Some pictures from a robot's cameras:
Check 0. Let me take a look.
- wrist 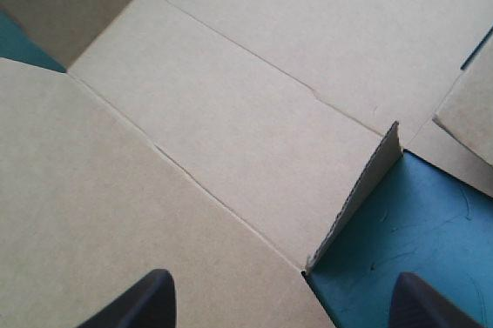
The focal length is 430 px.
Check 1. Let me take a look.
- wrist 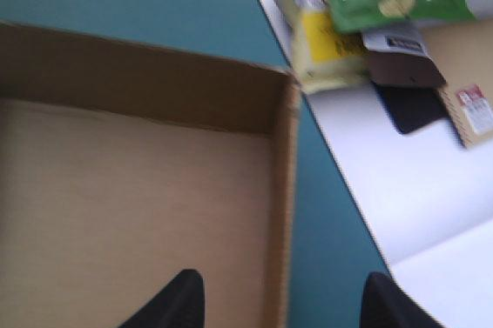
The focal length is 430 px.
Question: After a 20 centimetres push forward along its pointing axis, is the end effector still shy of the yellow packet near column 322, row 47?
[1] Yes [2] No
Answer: 1

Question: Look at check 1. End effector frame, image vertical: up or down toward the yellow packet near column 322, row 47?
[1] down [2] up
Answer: 2

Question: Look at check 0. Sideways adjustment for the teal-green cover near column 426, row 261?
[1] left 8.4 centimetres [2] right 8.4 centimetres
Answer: 2

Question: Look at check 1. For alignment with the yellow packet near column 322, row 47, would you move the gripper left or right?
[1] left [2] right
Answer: 2

